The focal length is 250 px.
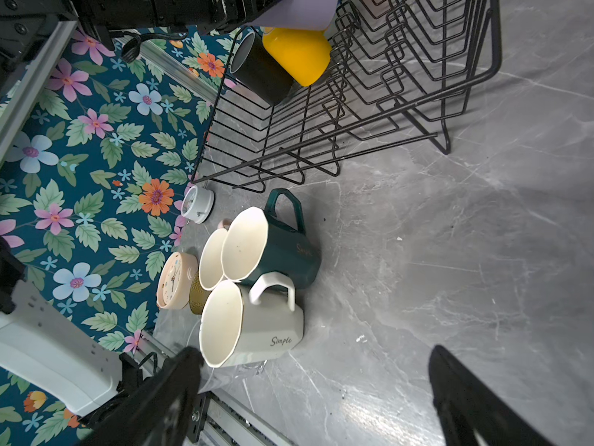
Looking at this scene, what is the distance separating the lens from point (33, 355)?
0.297 metres

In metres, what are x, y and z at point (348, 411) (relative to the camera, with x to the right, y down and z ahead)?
(0.056, 0.187, 0.268)

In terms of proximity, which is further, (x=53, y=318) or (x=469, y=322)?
(x=53, y=318)

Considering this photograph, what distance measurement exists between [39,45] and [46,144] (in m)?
0.578

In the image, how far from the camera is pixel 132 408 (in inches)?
2.64

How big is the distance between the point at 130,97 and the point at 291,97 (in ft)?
1.755

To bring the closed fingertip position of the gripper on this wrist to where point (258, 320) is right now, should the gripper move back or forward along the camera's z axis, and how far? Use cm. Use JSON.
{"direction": "forward", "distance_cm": 17.6}

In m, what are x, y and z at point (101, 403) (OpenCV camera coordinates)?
(-0.261, 0.225, 0.359)

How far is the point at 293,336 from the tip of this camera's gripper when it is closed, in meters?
0.233

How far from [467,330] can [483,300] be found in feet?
0.092

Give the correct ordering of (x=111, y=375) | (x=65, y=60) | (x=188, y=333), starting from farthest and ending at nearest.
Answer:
(x=65, y=60) > (x=188, y=333) > (x=111, y=375)

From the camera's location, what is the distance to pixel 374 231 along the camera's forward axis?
303 millimetres

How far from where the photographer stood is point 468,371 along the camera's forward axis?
0.250ft

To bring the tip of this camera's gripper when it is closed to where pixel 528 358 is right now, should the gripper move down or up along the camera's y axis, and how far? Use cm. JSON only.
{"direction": "down", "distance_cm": 4.9}

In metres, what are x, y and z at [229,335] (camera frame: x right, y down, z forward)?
(-0.079, 0.127, 0.311)

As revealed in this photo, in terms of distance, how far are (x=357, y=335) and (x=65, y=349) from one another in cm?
34.6

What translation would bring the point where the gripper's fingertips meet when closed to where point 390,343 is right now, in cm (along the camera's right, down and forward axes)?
(9.3, 6.9, 16.0)

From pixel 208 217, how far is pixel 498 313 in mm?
601

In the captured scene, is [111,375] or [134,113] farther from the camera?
[134,113]

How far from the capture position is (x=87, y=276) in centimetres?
67.0

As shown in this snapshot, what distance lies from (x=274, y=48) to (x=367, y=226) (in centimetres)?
30.1

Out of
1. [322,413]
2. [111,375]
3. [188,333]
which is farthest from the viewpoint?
[188,333]

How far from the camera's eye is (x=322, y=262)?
34.8cm

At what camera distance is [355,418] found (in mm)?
262

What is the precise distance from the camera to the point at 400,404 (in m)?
0.235

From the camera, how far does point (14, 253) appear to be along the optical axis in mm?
589

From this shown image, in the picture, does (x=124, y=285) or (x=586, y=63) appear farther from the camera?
(x=124, y=285)
